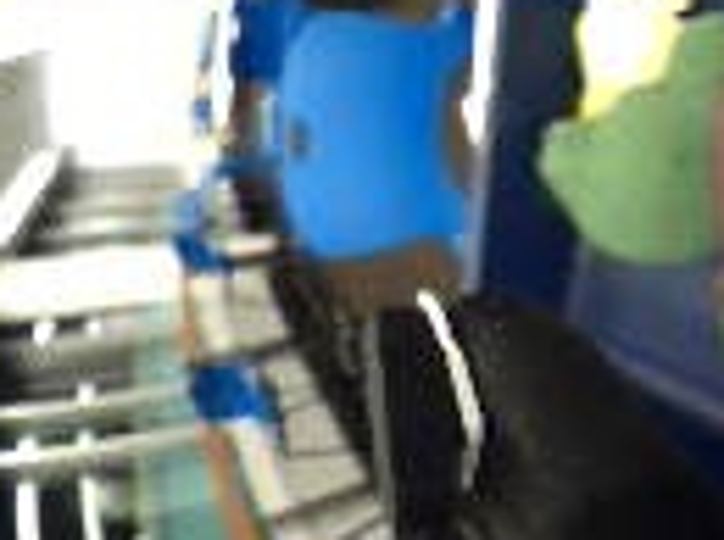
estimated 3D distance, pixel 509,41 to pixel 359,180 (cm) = 54.9
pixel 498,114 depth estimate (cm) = 23.2
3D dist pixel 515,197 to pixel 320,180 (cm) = 55.1
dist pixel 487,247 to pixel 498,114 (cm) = 8.6
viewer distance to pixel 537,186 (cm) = 25.9
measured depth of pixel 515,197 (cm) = 25.9
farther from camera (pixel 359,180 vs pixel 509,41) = pixel 359,180
